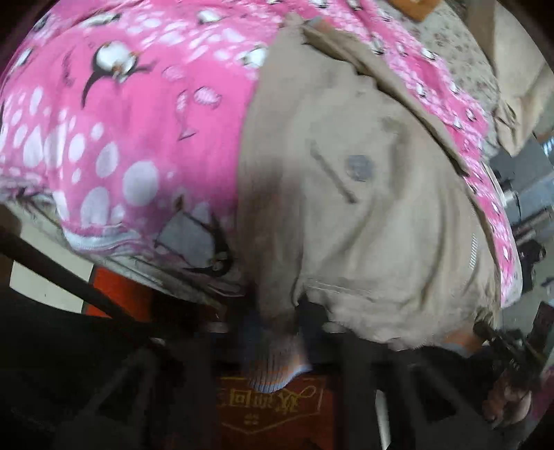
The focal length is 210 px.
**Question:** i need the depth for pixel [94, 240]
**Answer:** 3.3 in or so.

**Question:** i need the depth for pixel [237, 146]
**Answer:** 3.8 in or so.

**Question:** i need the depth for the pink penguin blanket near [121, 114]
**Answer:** 2.5 in or so.

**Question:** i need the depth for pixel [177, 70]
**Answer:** 3.0 in or so.

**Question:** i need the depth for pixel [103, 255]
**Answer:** 3.9 in or so.

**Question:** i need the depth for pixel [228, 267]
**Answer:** 4.9 in or so.

